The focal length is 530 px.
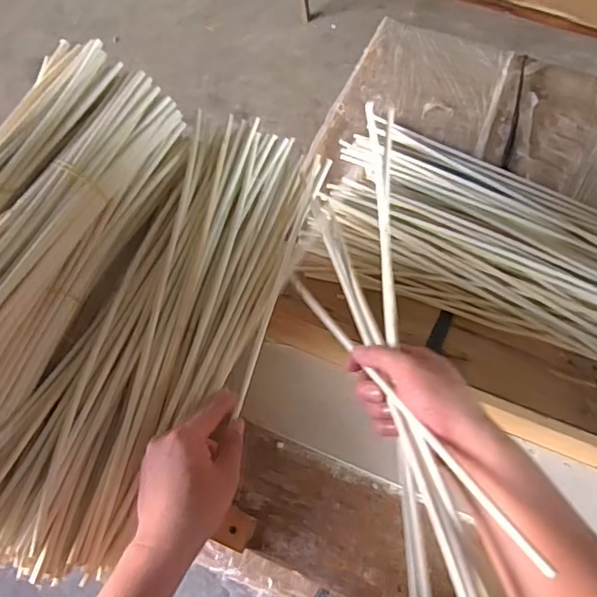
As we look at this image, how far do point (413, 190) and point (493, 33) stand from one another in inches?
69.65

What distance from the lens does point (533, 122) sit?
36.31 inches

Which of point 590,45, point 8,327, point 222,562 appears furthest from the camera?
point 590,45

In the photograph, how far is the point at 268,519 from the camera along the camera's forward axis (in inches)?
21.09

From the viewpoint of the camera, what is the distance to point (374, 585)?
497 millimetres

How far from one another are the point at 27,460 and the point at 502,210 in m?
0.703

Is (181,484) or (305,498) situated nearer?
(181,484)

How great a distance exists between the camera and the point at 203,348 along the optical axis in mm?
542

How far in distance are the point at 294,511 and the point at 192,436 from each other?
0.544ft

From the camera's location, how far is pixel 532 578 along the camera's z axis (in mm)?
358

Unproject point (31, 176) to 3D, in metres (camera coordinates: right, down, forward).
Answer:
(-0.249, -0.113, 0.508)

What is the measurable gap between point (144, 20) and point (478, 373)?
2.176 metres

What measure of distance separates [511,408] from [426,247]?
278 mm

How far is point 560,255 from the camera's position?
761 mm

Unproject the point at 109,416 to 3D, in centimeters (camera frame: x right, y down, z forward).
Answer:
(-17.9, 11.3, 50.3)

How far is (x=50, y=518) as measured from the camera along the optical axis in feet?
1.507

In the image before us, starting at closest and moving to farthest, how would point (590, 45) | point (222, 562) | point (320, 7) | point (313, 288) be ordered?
point (222, 562) → point (313, 288) → point (590, 45) → point (320, 7)

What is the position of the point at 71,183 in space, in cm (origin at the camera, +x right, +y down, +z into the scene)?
(-20.9, -10.6, 50.2)

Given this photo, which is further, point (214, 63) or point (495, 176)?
point (214, 63)

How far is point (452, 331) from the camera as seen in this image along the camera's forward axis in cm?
73.0

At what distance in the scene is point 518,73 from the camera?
0.971m

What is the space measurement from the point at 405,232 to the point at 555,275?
213mm

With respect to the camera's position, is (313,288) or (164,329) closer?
(164,329)
